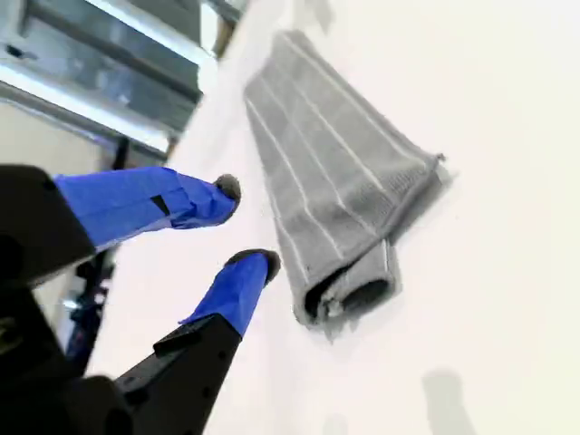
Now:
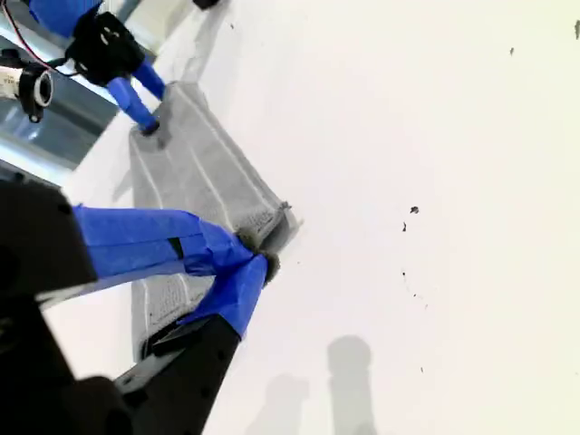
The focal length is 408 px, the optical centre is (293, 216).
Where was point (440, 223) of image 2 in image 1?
out of view
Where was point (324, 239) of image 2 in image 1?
[486, 194]
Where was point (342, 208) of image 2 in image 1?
[505, 161]
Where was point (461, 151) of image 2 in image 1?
out of view
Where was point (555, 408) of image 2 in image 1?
out of view
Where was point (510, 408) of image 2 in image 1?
out of view
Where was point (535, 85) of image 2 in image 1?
out of view
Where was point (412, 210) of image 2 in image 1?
out of view
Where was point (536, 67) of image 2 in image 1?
out of view
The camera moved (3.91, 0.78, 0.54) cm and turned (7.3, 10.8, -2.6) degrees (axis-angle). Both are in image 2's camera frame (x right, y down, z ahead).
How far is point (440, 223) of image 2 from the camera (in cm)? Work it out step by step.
In image 1: out of view, so can't triangulate
Depth ≈ 16.9 cm
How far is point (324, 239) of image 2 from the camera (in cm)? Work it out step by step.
In image 1: (486, 194)
Lens distortion: small
Without the rotation = (486, 194) rotated by (-7.3, -10.8, 2.6) degrees = (399, 252)
Shift in x = 399 - 324 = 75 px
Pixels from centre = 399 - 293 = 106 px
Depth = (focal length × move right - pixels from centre × move ahead) / shift = (408 × 3.91 - 106 × 0.54) / 75 = (1595.28 - 57.24) / 75 = 1538.04 / 75 = 20.5 cm
